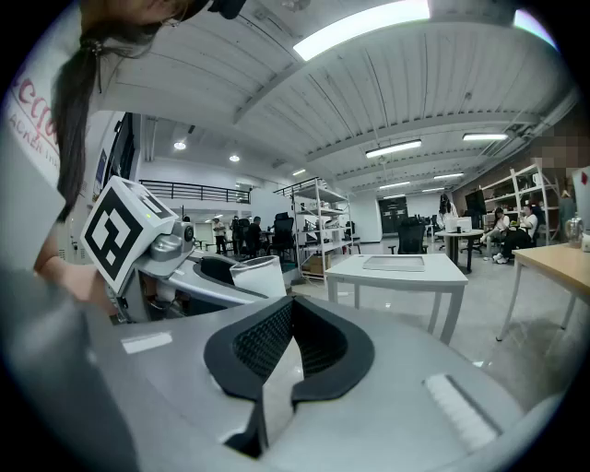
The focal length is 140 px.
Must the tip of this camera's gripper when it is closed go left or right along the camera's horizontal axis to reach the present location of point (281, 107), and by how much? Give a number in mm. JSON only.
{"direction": "left", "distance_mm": 155}

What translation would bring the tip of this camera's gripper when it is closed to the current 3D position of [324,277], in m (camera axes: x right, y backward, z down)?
(0.411, -1.798, 0.582)

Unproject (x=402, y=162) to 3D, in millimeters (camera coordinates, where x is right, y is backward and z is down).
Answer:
(2433, -2510, -1612)

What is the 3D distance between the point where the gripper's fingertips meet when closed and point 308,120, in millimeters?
2109

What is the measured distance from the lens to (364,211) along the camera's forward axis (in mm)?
4844

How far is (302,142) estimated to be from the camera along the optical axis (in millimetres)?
2031

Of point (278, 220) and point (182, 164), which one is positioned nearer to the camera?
point (278, 220)

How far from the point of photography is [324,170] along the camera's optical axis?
3003 mm

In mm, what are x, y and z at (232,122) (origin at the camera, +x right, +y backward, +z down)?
(-717, -1257, -1270)

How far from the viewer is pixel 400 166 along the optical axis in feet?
8.37

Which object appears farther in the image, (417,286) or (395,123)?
(395,123)

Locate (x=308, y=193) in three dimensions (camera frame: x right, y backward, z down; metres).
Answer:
(0.200, -2.130, -0.633)

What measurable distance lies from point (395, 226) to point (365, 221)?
48.32 inches

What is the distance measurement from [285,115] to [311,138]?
2.118 feet

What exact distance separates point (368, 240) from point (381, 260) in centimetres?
476.5

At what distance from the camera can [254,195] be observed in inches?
244.83

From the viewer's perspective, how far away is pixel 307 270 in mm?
2077

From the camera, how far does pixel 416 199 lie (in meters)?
4.05

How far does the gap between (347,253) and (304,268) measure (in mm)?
1574

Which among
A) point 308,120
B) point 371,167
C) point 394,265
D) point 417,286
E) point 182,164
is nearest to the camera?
point 417,286

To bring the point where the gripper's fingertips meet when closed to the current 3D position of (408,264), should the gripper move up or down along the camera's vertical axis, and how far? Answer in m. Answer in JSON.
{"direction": "down", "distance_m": 0.089}

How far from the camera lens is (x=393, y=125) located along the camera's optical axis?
145.4 cm

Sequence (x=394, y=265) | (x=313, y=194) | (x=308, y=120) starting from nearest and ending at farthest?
(x=394, y=265) → (x=308, y=120) → (x=313, y=194)

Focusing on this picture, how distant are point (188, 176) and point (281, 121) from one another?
4.88m

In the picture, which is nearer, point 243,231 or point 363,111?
point 363,111

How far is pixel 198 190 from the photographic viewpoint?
4.69 meters

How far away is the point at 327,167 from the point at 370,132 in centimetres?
143.1
